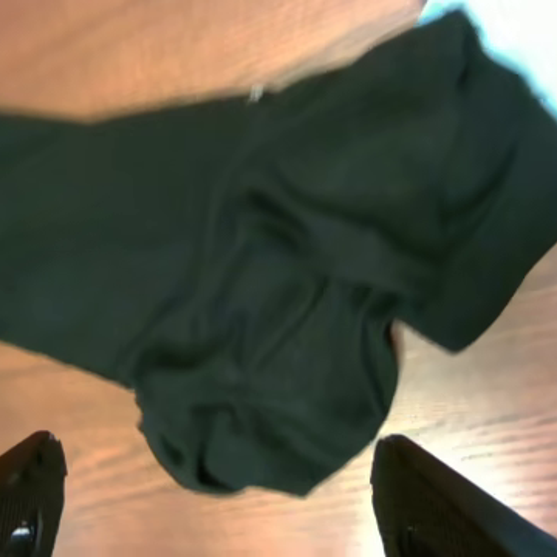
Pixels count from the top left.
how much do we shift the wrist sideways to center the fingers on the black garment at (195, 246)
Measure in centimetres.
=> The lateral move that lines the hand up with the black garment at (195, 246) is 1.9 centimetres to the left.
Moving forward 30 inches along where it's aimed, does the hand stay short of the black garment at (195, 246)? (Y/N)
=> N
